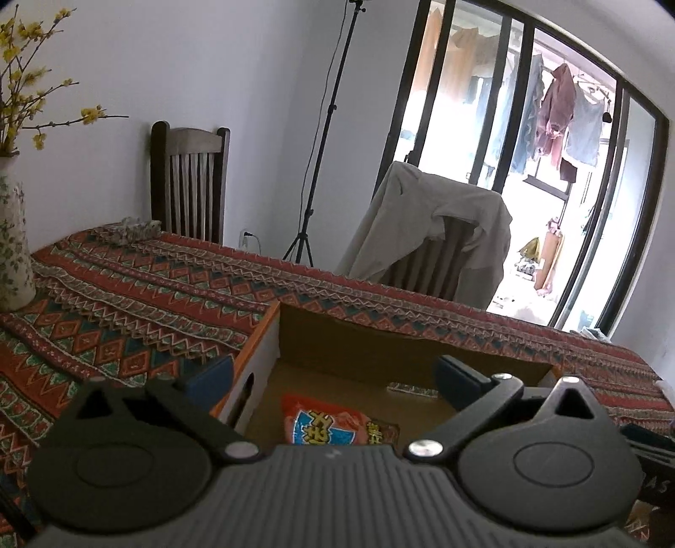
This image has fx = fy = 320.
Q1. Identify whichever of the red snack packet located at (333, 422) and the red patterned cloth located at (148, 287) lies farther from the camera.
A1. The red patterned cloth

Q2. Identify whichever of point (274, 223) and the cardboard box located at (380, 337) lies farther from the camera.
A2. Point (274, 223)

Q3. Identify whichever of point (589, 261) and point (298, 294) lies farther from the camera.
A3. Point (589, 261)

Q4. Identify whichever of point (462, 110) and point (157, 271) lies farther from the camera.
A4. Point (462, 110)

